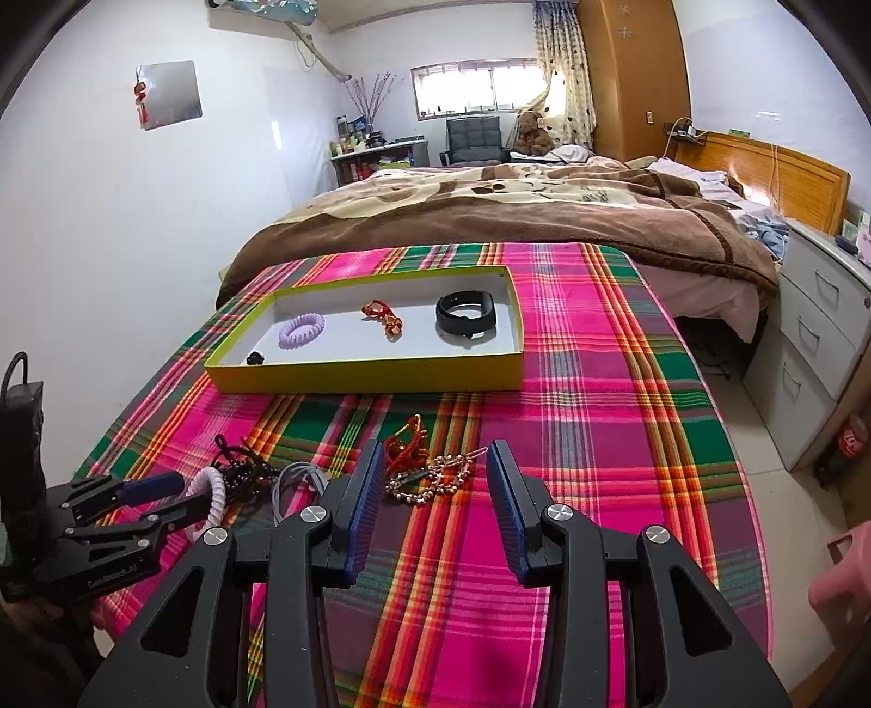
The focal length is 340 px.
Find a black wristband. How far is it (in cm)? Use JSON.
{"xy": [461, 325], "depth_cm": 28.2}
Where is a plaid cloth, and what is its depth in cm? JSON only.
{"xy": [612, 416], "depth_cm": 19.9}
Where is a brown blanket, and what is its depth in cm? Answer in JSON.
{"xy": [654, 217], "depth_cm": 69.4}
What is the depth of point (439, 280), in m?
0.343
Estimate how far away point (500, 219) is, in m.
0.776
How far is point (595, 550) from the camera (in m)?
0.062
